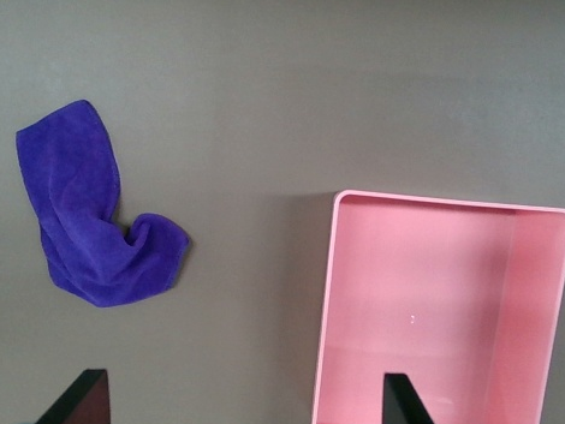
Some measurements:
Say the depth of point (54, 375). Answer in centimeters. 59.4 cm
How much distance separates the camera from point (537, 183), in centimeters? 55.5 cm
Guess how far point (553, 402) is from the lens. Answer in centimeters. 59.1 cm
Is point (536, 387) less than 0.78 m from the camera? Yes
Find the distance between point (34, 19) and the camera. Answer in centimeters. 53.5 cm
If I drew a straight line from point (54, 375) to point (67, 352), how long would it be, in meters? 0.037 m
